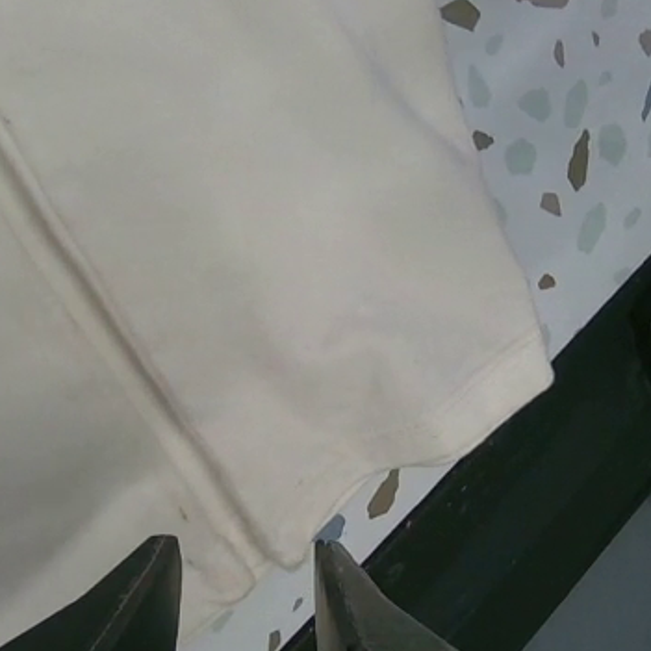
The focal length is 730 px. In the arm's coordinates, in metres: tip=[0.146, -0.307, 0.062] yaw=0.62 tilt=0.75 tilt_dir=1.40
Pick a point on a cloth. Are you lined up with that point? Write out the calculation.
Cloth: at (69, 271)
Spot straight below the gripper: (135, 464)
Error right in the picture ~ -0.014 m
Error up in the picture ~ 0.051 m
Picture right, in the arm's axes = (cos(yaw), sin(yaw)) = (cos(0.62), sin(0.62)) = (0.814, 0.581)
Picture up, in the arm's axes = (-sin(yaw), cos(yaw)) = (-0.581, 0.814)
Move = error right * picture right + error up * picture up = -0.014 * (0.814, 0.581) + 0.051 * (-0.581, 0.814) = (-0.041, 0.033) m
New position = tip + move = (0.146, -0.307) + (-0.041, 0.033) = (0.105, -0.274) m
Distance to move = sqrt((-0.041)**2 + 0.033**2) = 0.053 m
Lined up (within 0.02 m)? 0.053 >= 0.02, so no
